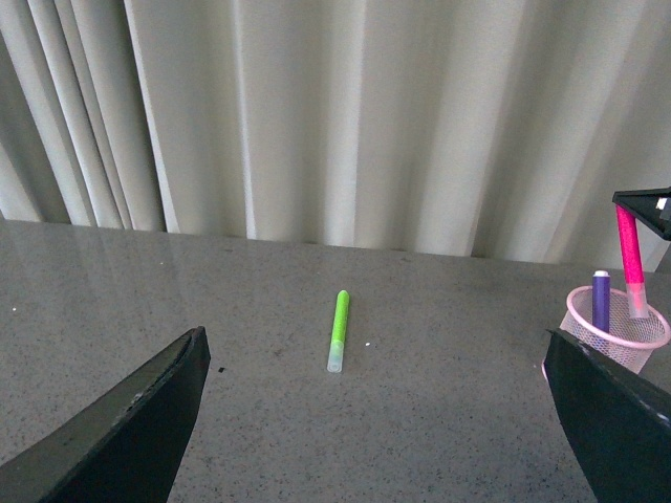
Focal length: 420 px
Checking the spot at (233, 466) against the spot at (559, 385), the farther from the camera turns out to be the spot at (233, 466).
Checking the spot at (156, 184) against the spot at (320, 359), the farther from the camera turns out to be the spot at (156, 184).
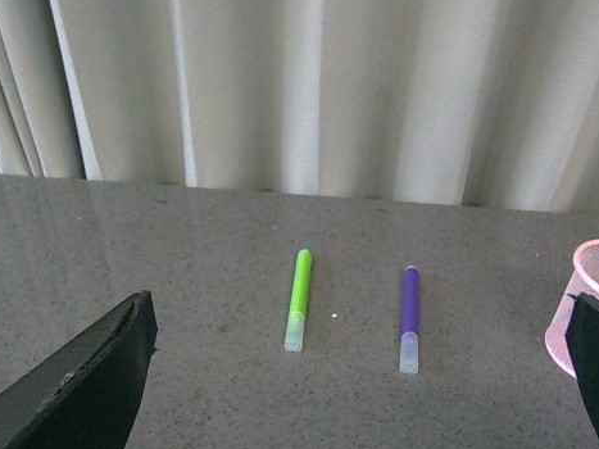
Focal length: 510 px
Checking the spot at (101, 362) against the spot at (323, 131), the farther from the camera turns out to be the spot at (323, 131).
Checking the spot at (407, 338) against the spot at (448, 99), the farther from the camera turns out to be the spot at (448, 99).
